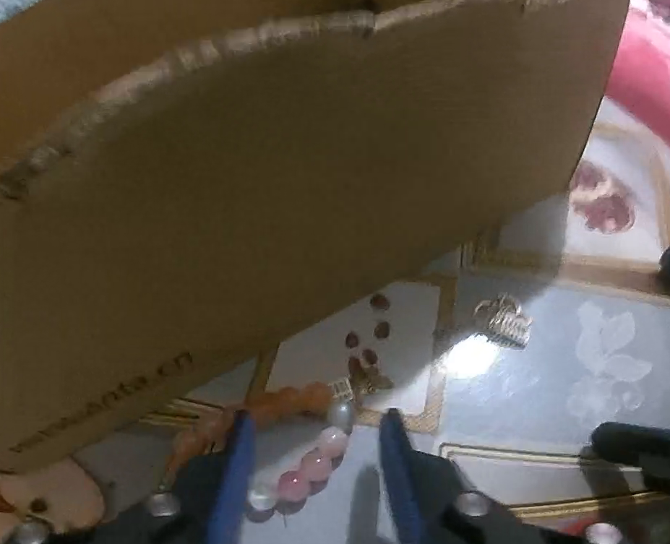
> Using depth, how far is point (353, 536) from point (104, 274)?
about 103 mm
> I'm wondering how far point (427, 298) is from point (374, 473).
about 72 mm
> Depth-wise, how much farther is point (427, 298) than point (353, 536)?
about 55 mm
